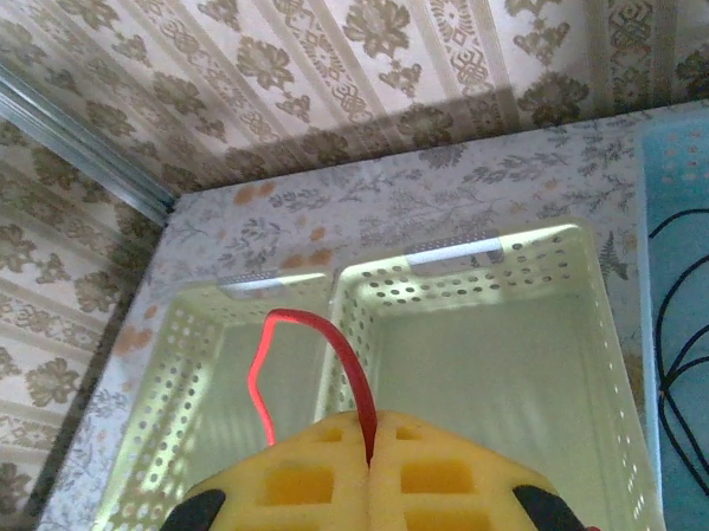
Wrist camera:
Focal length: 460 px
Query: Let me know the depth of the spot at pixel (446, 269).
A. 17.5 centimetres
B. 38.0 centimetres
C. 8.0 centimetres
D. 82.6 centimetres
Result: B.
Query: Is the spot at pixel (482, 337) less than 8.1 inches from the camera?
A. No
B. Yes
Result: A.
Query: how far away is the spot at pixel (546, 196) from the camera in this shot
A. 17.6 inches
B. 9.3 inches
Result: A.
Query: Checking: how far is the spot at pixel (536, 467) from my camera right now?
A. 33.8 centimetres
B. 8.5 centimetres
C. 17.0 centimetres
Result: A.
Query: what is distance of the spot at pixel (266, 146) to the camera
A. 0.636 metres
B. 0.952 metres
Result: A.
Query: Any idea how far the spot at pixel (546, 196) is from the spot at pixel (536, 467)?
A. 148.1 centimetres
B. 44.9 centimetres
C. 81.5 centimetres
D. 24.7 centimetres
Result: D.
